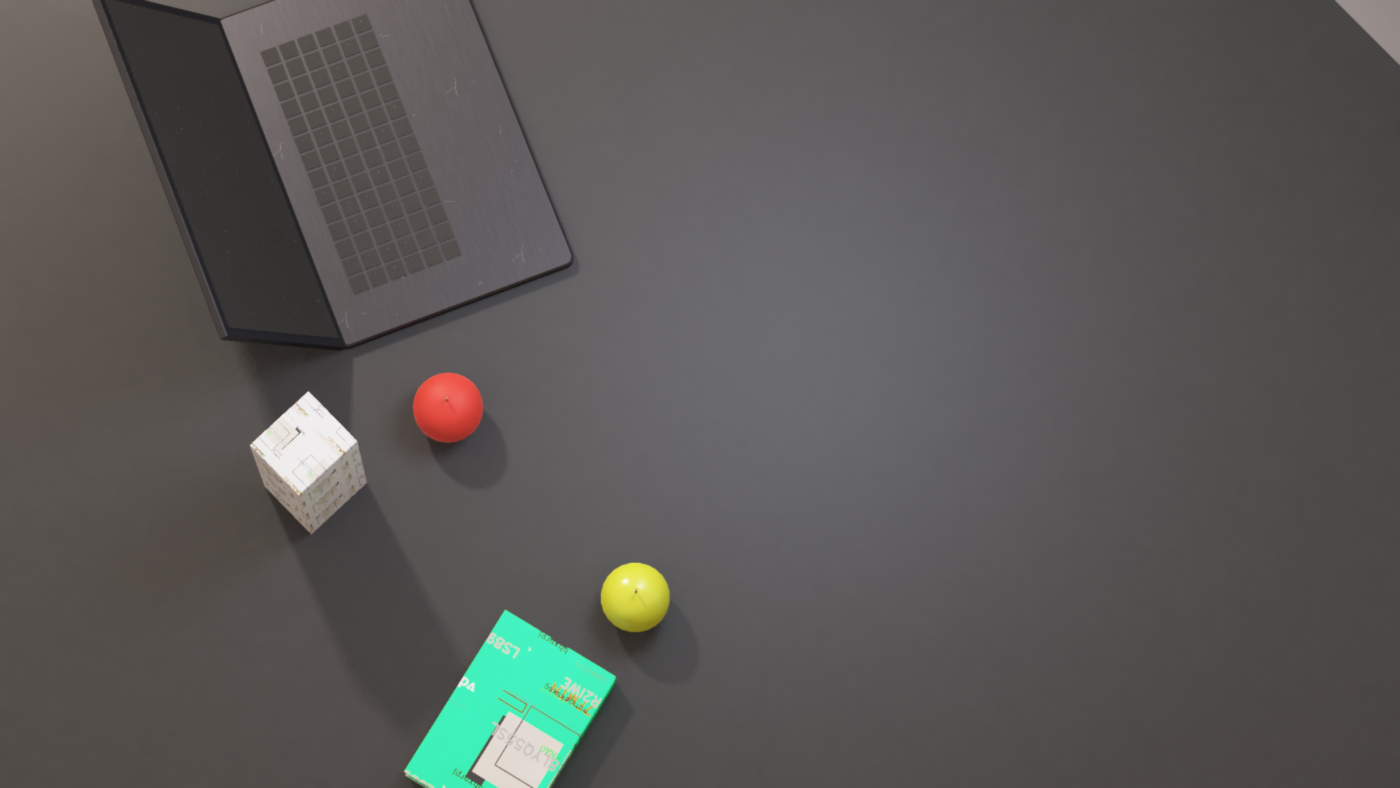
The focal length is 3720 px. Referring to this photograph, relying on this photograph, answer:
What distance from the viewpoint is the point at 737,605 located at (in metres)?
3.552

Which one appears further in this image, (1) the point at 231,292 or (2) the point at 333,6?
(2) the point at 333,6

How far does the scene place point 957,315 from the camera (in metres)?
3.627

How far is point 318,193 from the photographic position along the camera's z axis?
361.7cm

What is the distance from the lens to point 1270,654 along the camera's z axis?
356.1cm

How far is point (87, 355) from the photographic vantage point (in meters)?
3.584

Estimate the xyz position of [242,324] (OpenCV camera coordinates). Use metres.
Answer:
(-0.421, -0.064, 3.418)

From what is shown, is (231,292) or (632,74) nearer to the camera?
(231,292)

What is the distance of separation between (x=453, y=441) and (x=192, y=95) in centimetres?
41.2

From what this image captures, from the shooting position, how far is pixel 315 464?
338.3cm

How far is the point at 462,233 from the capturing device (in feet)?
11.858

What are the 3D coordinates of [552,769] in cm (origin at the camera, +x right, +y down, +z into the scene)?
(-13.8, 35.2, 348.2)

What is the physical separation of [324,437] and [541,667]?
31.3 cm

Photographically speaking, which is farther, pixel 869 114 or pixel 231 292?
pixel 869 114

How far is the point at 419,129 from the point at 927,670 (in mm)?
723

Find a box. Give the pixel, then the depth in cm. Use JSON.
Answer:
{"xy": [309, 462], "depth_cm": 338.3}

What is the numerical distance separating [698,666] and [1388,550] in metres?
0.677

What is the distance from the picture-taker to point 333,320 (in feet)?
11.759
